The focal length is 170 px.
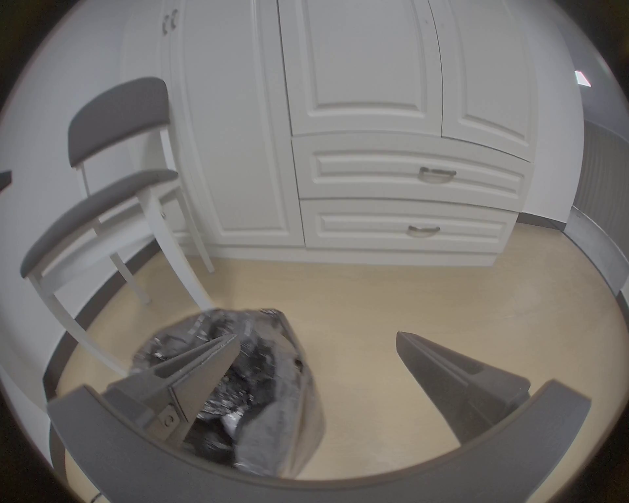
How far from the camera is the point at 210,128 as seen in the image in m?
0.403

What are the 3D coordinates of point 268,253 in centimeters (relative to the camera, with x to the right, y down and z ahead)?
(-18.6, 0.6, 67.3)

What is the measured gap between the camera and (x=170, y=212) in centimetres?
62.3

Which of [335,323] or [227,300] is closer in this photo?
[335,323]

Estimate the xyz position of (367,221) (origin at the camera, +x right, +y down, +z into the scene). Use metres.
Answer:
(0.166, -0.095, 0.516)

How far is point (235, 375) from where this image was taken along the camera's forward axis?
8.51 inches

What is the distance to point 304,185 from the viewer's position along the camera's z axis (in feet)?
1.571

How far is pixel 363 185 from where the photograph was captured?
44.9cm

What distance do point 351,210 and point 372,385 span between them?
463 mm

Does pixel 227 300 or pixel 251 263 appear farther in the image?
pixel 251 263

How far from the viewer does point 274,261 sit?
694 mm

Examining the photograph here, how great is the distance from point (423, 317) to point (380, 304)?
13.1 cm

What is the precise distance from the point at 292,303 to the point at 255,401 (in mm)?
342

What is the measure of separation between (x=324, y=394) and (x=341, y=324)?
18.6 centimetres

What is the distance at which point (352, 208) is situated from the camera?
49.9 cm

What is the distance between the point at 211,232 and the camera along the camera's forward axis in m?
0.649

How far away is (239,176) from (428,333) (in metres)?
0.723

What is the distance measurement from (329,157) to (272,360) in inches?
18.02

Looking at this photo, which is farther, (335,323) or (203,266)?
(203,266)

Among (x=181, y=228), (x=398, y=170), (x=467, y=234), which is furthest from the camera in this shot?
(x=181, y=228)

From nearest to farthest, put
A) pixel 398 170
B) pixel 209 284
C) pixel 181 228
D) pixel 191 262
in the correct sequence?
pixel 398 170
pixel 209 284
pixel 181 228
pixel 191 262

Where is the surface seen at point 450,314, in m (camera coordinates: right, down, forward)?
(0.403, 0.186, 0.405)

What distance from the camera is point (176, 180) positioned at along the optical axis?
0.396m
